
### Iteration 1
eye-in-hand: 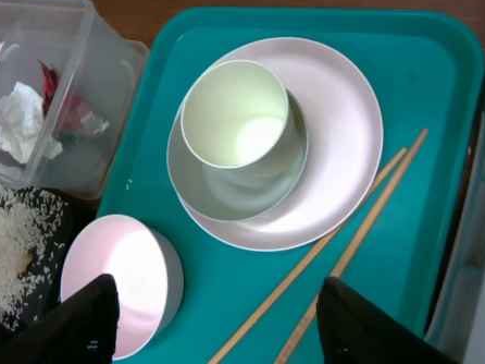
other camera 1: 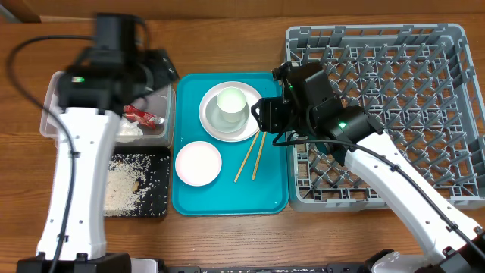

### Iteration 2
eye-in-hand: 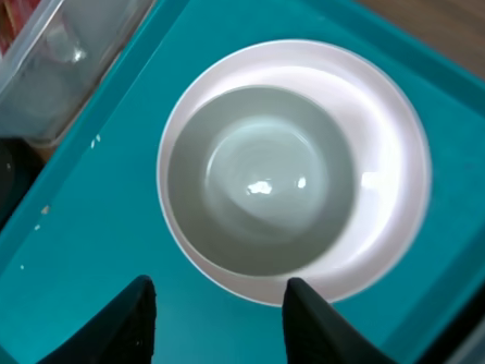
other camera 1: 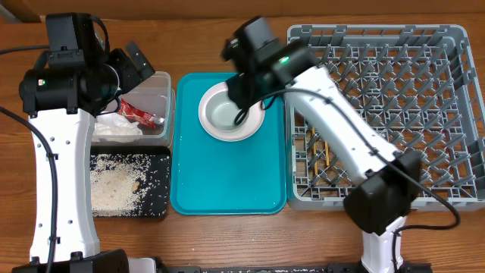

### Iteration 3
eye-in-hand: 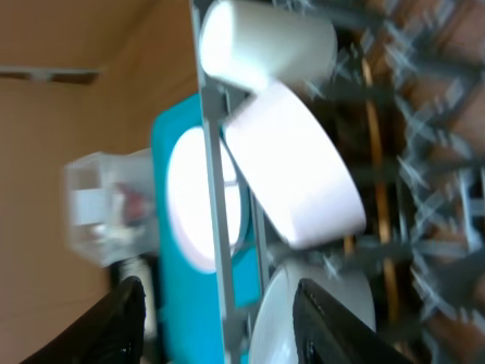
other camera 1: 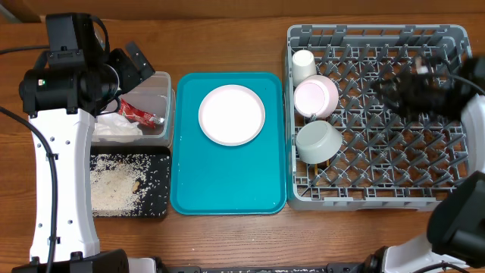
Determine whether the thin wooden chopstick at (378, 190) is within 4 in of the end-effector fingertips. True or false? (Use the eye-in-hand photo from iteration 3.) false
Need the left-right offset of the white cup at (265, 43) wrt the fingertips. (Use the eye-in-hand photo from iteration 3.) right by 1.3 in
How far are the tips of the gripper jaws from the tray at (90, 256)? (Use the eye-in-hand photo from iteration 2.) 9.2 in
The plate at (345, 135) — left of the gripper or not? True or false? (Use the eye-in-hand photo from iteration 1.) false
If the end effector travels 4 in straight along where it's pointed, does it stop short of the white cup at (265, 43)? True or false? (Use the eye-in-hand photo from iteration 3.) true
